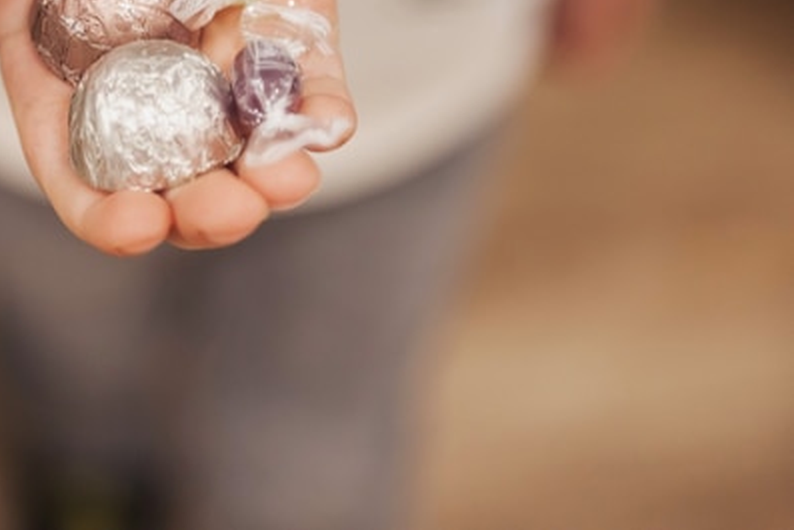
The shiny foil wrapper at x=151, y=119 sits 43.4 centimetres from the camera.
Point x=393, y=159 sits 59.2 centimetres from the camera.
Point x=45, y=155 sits 41.8 centimetres from the camera.
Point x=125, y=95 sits 43.9 centimetres from the camera.
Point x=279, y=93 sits 42.4 centimetres from the camera.
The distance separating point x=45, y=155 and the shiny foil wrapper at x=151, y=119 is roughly 2.7 centimetres.
